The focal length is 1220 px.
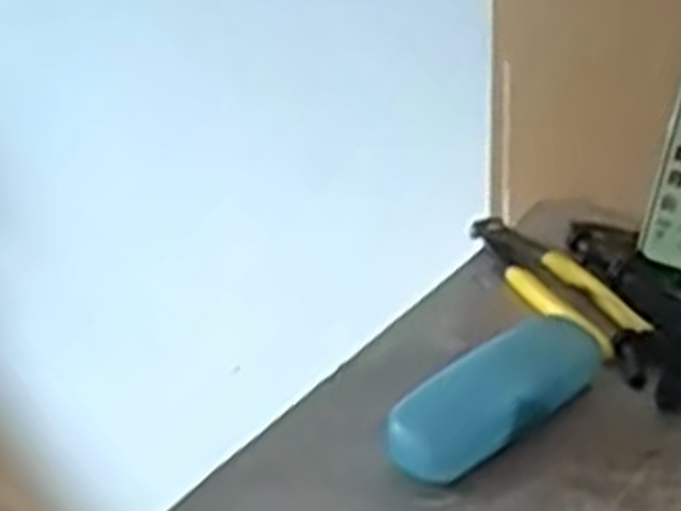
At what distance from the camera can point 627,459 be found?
62.3 cm

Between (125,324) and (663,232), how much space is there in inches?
56.31

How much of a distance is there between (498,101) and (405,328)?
26.2 centimetres

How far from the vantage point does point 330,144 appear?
2231 mm

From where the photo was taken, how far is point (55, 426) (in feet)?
6.842

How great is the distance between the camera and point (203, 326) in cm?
217.6

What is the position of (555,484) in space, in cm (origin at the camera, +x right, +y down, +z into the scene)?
(10.8, 11.5, 60.6)

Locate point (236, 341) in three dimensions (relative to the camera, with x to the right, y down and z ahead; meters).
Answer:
(-0.184, 0.152, 2.189)

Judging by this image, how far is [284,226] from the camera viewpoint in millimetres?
2223

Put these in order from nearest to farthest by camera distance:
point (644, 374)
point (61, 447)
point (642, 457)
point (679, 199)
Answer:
point (642, 457)
point (644, 374)
point (679, 199)
point (61, 447)

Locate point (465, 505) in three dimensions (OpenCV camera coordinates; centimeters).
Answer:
(6.1, 12.2, 59.3)

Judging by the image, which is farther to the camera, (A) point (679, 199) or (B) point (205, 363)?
(B) point (205, 363)

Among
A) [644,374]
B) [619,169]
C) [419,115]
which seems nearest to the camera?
[644,374]

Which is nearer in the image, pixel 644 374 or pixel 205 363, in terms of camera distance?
pixel 644 374

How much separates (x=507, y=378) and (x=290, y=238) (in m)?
1.593

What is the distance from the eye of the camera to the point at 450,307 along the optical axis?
30.21 inches

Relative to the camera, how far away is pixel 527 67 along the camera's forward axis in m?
0.903

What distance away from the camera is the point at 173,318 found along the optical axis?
2154 millimetres

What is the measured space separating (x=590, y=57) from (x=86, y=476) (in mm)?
1384

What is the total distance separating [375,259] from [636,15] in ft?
4.634

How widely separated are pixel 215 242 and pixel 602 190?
1.336 metres

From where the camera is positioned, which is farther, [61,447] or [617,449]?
[61,447]

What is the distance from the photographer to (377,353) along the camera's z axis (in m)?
0.709
